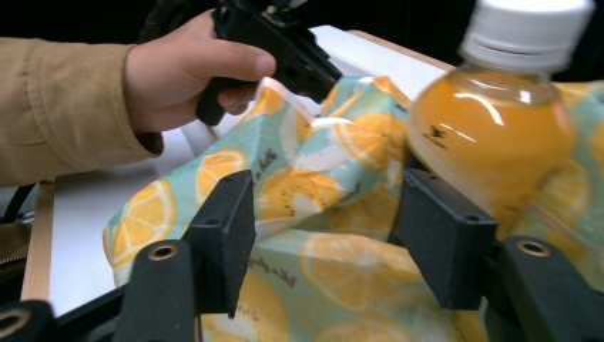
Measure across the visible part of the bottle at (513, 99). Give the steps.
Physical size ≈ 4.5 cm
Opposite edges: (460, 66), (572, 136)
Apparent size = √((572 − 460)² + (136 − 66)²) = 132 px
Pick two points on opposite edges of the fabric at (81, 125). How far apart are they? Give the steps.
Physical size ≈ 10.0 cm
Opposite edges: (81, 44), (81, 170)
Apparent size = 170 − 44 = 126 px
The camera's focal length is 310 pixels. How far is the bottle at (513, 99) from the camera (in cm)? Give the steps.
Depth = focal length × physical size ÷ apparent size = 310 × 4.5 ÷ 132 = 10.6 cm
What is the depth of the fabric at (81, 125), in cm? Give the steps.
Depth = focal length × physical size ÷ apparent size = 310 × 10.0 ÷ 126 = 24.6 cm
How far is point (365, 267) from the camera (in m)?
0.13
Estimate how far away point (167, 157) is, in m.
0.33
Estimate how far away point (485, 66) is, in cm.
10.4
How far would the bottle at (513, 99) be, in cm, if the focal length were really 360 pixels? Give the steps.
Depth = focal length × physical size ÷ apparent size = 360 × 4.5 ÷ 132 = 12.3 cm
